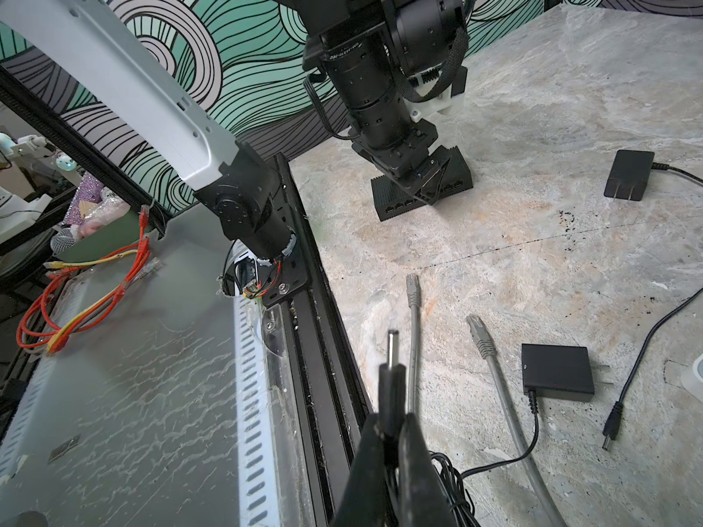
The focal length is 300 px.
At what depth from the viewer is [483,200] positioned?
1.237 ft

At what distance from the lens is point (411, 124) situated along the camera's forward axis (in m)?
0.319

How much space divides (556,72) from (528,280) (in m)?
0.414

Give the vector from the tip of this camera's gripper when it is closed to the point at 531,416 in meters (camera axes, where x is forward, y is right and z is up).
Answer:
(0.134, 0.137, -0.069)

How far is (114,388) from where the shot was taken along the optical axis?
18.22 inches

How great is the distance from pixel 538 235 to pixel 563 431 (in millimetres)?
190

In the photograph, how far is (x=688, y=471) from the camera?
0.170 m

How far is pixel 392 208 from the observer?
0.422 metres

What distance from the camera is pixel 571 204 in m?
0.317

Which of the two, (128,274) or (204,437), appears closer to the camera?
(204,437)

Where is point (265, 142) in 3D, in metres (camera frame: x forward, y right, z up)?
(0.690, -0.185, 0.255)

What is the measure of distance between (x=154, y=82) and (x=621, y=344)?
47.7 cm

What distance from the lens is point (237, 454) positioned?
12.65 inches

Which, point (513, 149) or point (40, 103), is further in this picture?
point (40, 103)

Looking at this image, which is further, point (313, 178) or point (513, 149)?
point (313, 178)

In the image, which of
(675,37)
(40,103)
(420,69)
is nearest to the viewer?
(420,69)

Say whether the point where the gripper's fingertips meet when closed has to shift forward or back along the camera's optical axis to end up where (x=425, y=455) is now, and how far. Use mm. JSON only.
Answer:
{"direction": "back", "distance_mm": 24}

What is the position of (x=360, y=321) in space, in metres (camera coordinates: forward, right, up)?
(0.352, 0.014, -0.064)

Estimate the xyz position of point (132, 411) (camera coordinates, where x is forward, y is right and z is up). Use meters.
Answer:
(0.421, -0.272, -0.175)

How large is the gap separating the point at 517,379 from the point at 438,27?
0.284 meters

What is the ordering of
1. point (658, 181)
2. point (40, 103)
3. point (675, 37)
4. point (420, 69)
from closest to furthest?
point (420, 69), point (658, 181), point (675, 37), point (40, 103)

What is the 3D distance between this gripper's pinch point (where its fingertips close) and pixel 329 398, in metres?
0.236

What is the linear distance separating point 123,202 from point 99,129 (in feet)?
0.430

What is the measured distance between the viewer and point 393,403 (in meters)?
0.082

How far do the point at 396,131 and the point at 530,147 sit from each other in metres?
0.230

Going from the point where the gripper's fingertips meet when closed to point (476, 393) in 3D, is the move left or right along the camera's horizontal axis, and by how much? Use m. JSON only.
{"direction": "right", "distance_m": 0.101}

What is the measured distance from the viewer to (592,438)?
0.202m
